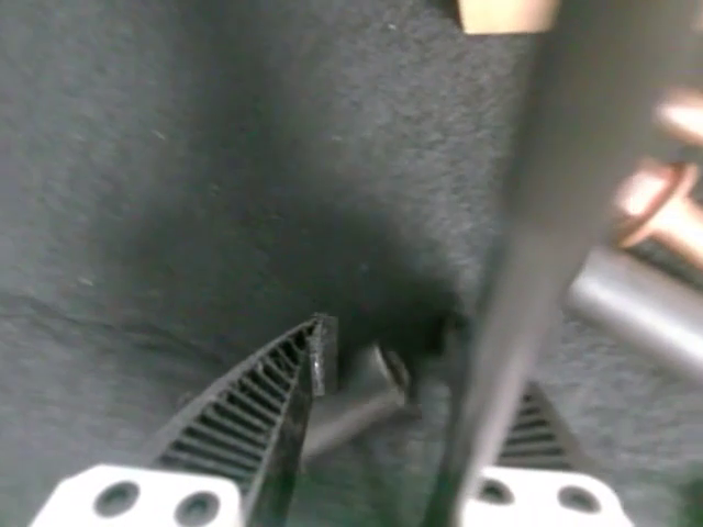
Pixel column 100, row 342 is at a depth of 0.13 metres.
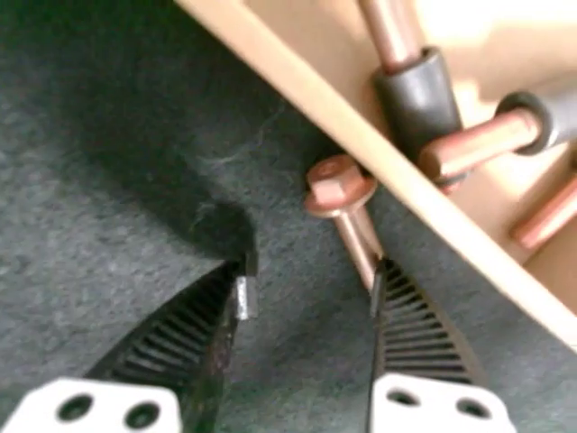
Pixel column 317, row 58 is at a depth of 0.10 metres.
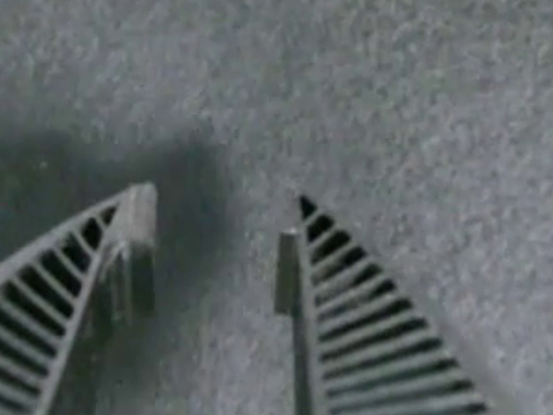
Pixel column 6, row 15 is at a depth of 0.15 metres.
